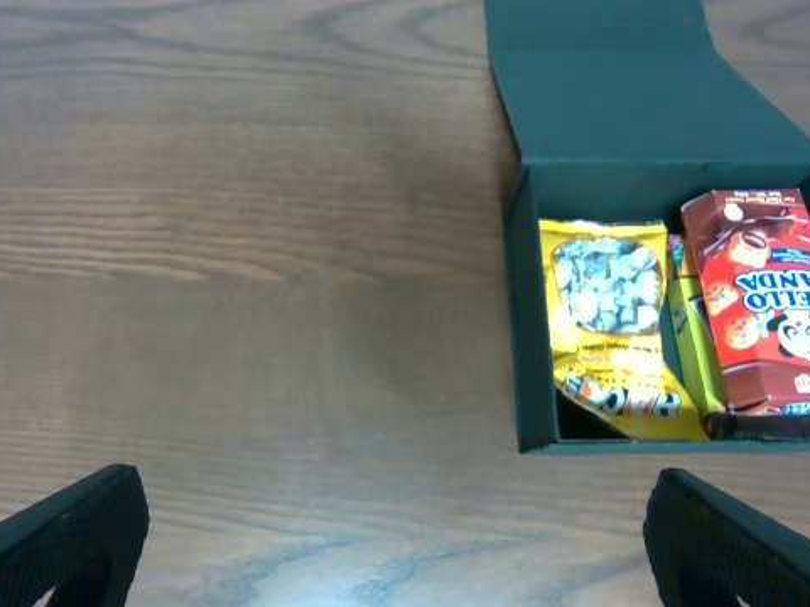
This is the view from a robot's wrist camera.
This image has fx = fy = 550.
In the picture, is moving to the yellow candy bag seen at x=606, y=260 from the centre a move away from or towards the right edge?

towards

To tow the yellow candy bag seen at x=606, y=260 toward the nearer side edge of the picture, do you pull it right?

yes

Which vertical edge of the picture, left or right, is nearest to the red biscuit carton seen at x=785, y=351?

right

